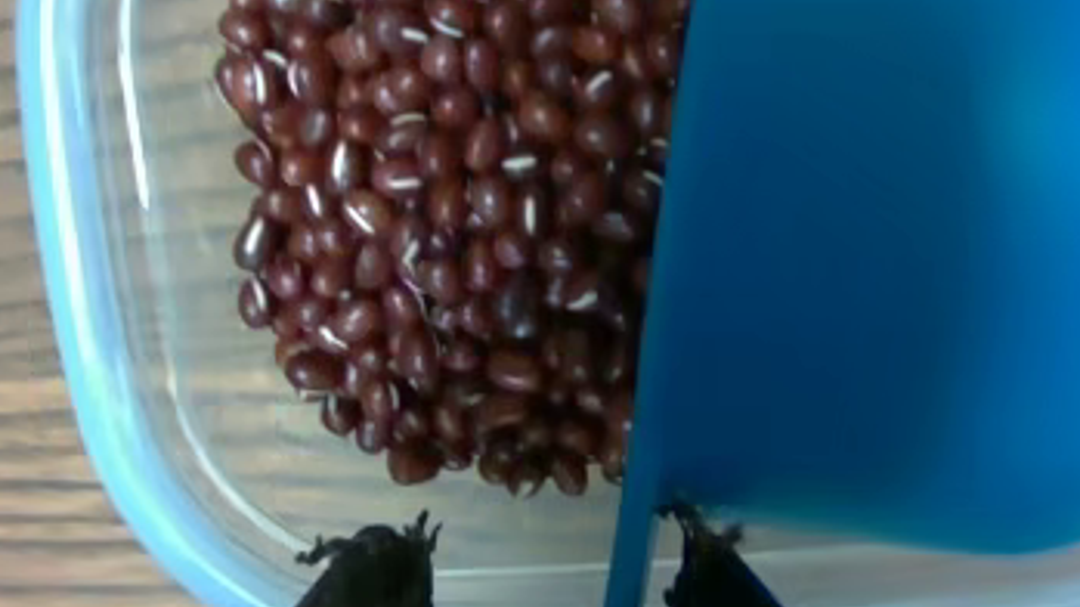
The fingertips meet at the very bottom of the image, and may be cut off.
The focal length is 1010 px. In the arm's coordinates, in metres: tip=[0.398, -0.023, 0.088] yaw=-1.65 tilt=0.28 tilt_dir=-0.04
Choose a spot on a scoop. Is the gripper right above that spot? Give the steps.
Scoop: at (994, 140)
Where the gripper would land: (568, 413)
Error right in the image ~ 0.040 m
Error up in the image ~ 0.041 m
Image right, in the arm's axes = (cos(yaw), sin(yaw)) = (cos(-1.65), sin(-1.65)) = (-0.079, -0.997)
Image up, in the arm's axes = (-sin(yaw), cos(yaw)) = (0.997, -0.079)
Move = error right * image right + error up * image up = 0.040 * (-0.079, -0.997) + 0.041 * (0.997, -0.079) = (0.038, -0.043) m
New position = tip + move = (0.398, -0.023) + (0.038, -0.043) = (0.436, -0.066) m
Distance to move = sqrt(0.038**2 + (-0.043)**2) = 0.057 m
Lined up (within 0.02 m)? 0.057 >= 0.02, so no
